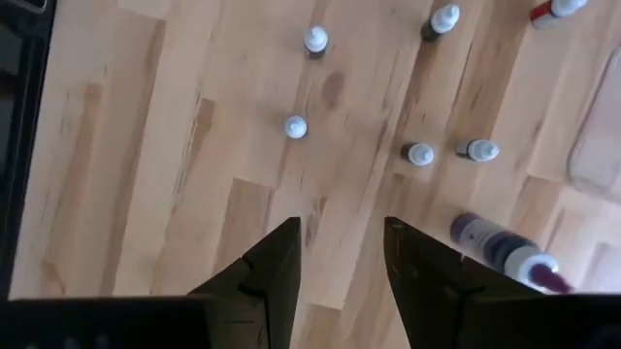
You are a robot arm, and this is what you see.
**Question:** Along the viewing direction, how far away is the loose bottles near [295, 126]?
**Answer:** 0.241 m.

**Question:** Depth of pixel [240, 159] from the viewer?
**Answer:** 0.284 m.

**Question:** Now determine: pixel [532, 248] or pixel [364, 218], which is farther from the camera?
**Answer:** Pixel [364, 218].

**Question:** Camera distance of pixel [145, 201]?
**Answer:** 0.287 m.

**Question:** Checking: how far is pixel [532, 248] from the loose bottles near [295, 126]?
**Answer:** 0.186 m.

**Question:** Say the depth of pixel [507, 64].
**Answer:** 0.279 m.

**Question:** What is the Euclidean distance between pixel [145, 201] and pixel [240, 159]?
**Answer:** 0.096 m.

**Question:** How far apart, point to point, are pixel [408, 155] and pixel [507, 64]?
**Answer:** 0.120 m.

